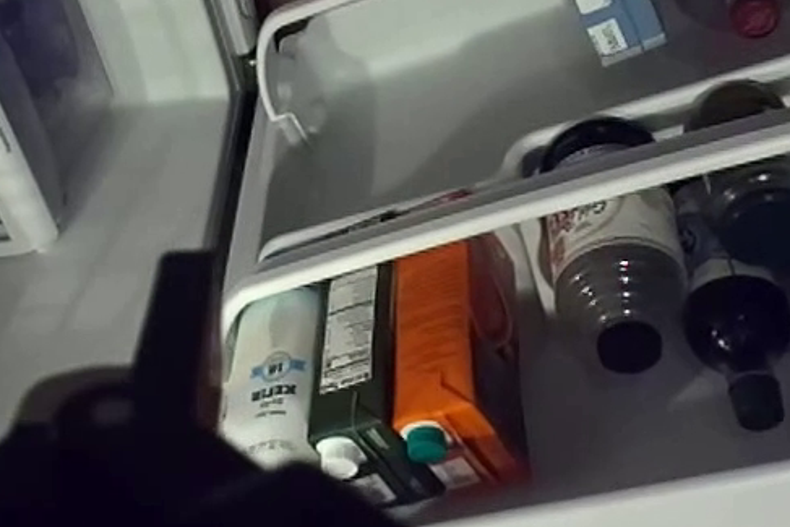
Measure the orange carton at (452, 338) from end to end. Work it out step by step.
Physical size ≈ 16.9 cm
Endpoints: (446, 244), (462, 487)
Size in the image = √((462 − 446)² + (487 − 244)²) = 244 px
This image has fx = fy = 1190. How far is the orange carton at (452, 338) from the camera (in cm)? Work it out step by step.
Depth = focal length × physical size / size in the image = 1190 × 16.9 / 244 = 82.4 cm
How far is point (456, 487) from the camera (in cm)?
79.8
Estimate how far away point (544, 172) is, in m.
0.868
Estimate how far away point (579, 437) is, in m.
0.811
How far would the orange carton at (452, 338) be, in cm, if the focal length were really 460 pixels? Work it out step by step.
Depth = focal length × physical size / size in the image = 460 × 16.9 / 244 = 31.9 cm
